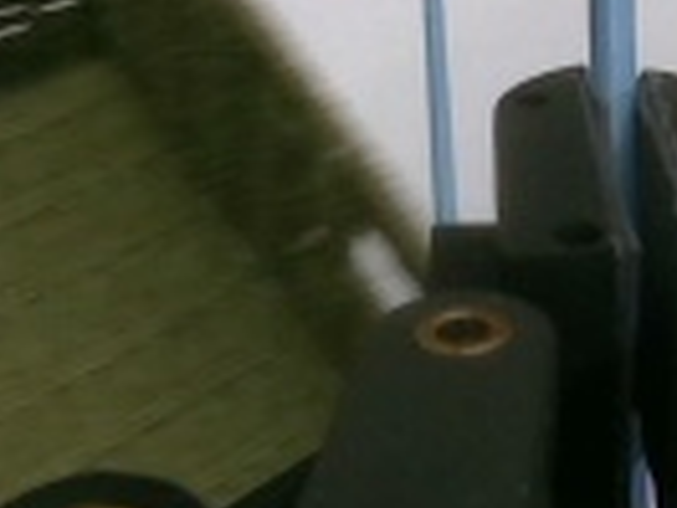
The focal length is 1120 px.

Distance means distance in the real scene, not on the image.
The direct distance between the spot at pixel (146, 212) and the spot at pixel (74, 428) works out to 0.07 m.
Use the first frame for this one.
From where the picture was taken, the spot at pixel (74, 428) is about 0.33 m away.
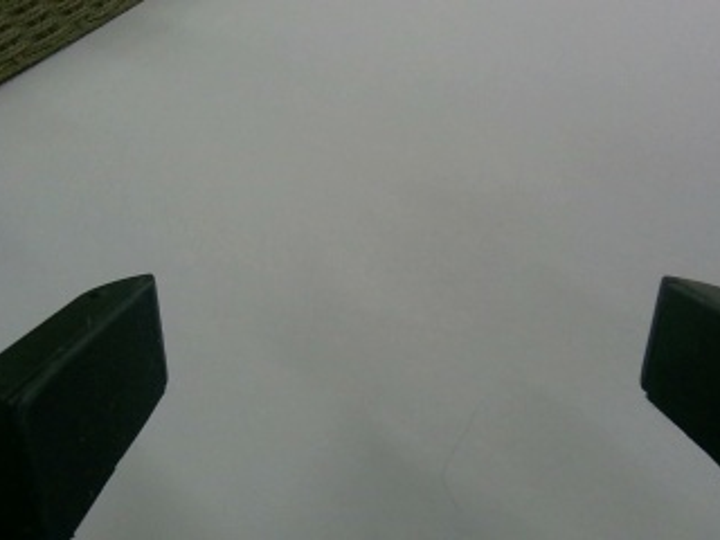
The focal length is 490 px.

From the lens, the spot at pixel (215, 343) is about 0.22 m away.
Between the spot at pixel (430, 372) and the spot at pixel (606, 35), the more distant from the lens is the spot at pixel (606, 35).
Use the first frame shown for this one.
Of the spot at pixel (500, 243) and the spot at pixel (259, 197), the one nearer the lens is the spot at pixel (500, 243).
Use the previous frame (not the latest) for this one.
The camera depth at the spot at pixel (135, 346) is 0.35 m.
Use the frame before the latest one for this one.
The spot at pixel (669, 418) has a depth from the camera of 0.09 m.
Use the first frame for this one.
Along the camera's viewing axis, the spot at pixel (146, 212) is 0.37 m out.
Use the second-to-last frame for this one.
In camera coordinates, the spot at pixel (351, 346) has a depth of 0.33 m.
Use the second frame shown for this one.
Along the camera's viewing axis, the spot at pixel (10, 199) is 0.29 m out.
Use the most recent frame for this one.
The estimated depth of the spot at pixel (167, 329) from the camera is 0.23 m.
